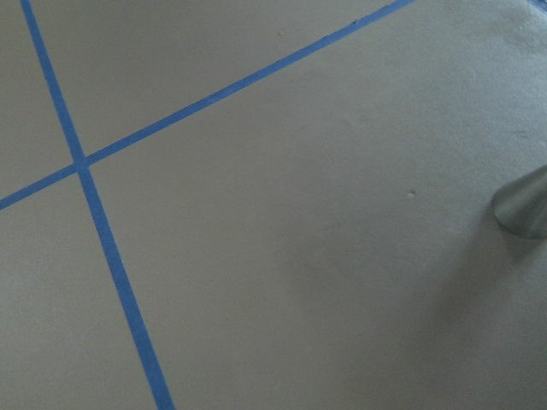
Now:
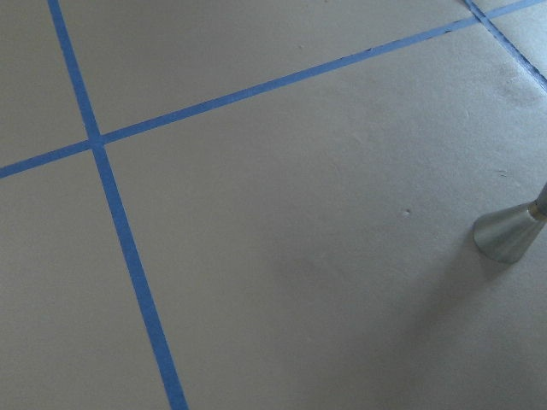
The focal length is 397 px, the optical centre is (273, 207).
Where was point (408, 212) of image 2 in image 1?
[413, 193]
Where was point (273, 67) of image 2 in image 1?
[252, 60]
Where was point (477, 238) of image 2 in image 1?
[498, 214]
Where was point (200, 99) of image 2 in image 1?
[179, 105]
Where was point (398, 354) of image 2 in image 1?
[413, 357]
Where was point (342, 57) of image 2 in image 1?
[326, 36]
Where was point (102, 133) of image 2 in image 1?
[86, 155]
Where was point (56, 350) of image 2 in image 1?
[50, 383]
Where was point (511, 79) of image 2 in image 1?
[524, 25]
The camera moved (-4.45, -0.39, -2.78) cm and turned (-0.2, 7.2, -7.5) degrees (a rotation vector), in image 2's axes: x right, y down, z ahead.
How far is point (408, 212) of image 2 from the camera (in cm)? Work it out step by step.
Same point in image 1: (413, 193)
Lens distortion: small
Corrected for the turn = (413, 193) rotated by (0.2, -7.2, 7.5) degrees = (360, 207)
Shift in x = 360 - 408 = -48 px
Pixels from centre = 360 - 273 = 87 px
Depth = (focal length * move right - pixels from centre * move ahead) / shift = (397 * (-4.45) - 87 * (-2.78)) / (-48) = (-1766.65 - (-241.86)) / (-48) = -1524.79 / (-48) = 31.8 cm
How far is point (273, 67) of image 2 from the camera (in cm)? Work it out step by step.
Same point in image 1: (252, 60)
Lens distortion: small
Corrected for the turn = (252, 60) rotated by (0.2, -7.2, 7.5) degrees = (221, 52)
Shift in x = 221 - 273 = -52 px
Pixels from centre = 221 - 273 = -52 px
Depth = (focal length * move right - pixels from centre * move ahead) / shift = (397 * (-4.45) - (-52) * (-2.78)) / (-52) = (-1766.65 - 144.56) / (-52) = -1911.21 / (-52) = 36.8 cm
